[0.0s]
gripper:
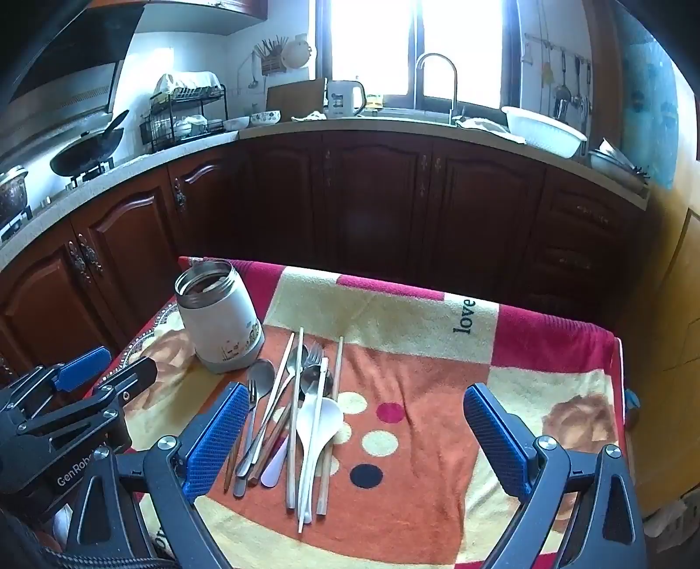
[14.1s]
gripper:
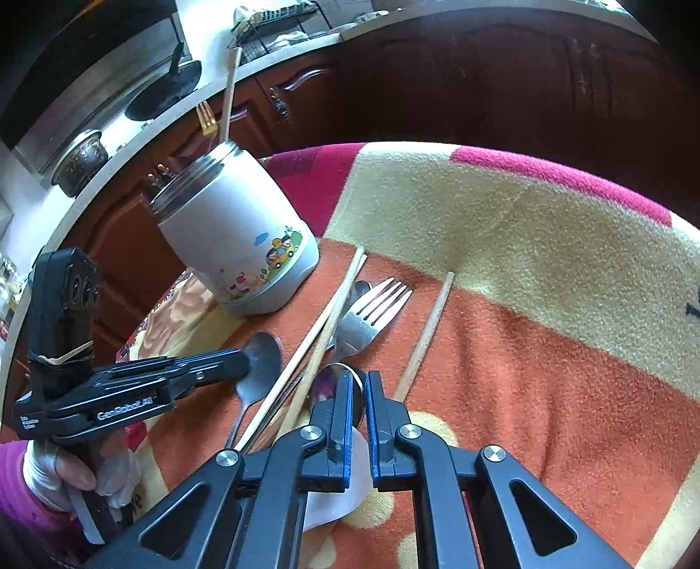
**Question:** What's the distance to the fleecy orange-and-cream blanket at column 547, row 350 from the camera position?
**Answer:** ~11.4cm

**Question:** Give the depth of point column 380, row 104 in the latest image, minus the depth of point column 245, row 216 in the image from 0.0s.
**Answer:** -36.4cm

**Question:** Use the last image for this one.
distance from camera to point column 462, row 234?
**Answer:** ~15.8cm

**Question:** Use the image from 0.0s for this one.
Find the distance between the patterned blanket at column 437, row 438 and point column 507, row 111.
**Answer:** ~116.4cm

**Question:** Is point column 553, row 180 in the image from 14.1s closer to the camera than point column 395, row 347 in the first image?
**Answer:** yes

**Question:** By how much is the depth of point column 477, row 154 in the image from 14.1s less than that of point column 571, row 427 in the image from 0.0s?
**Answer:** 10.0cm

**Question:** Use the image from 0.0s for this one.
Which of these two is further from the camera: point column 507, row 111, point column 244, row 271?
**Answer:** point column 507, row 111

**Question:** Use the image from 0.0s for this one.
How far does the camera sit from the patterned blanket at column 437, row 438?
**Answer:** ~27.3cm

